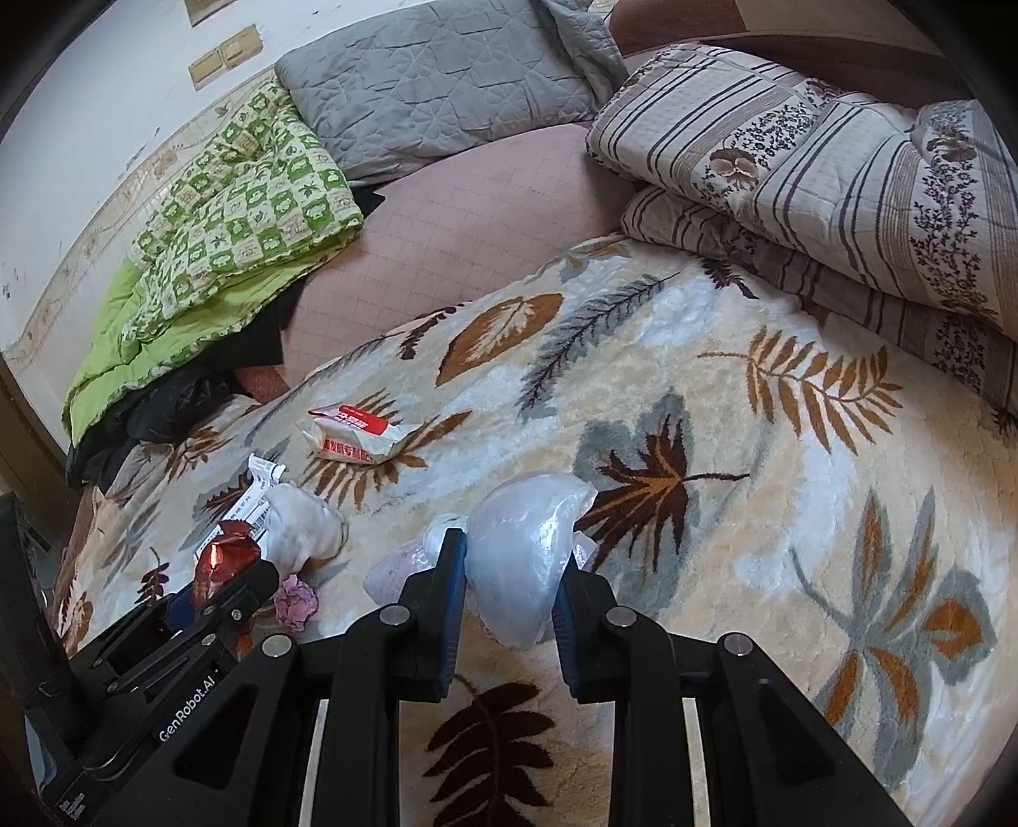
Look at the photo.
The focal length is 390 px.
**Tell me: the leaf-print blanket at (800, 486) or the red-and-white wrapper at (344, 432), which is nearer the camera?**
leaf-print blanket

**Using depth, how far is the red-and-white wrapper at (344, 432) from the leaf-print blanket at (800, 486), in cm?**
30.2

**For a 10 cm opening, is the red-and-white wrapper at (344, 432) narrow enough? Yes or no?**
Yes.

